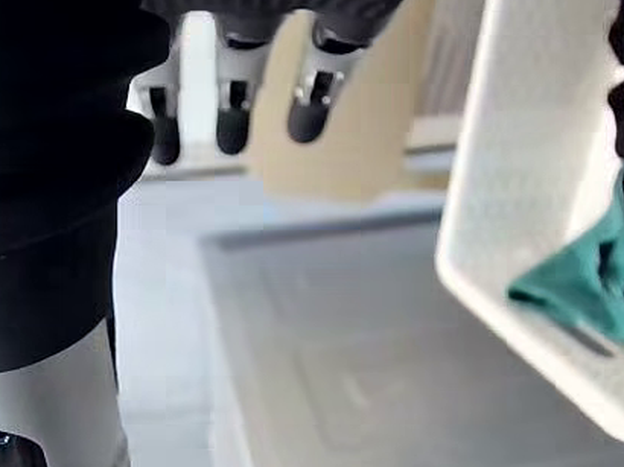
Of the pair the point at column 93, row 207 and the point at column 487, row 163, the one farther out is the point at column 487, row 163.
The estimated distance from the point at column 487, row 163 to the point at column 621, row 195 is 112 mm.
Looking at the point at column 3, row 300 and the point at column 621, row 19, the one further back is the point at column 621, row 19.
The segment joining the point at column 3, row 300 and the point at column 576, row 298 has a length of 464 mm.
The distance separating the point at column 93, row 207 and the point at column 15, row 329 is roughly 20 mm.
Measured from the camera, the farther of the point at column 15, row 329 and the point at column 576, row 298 is the point at column 576, row 298.
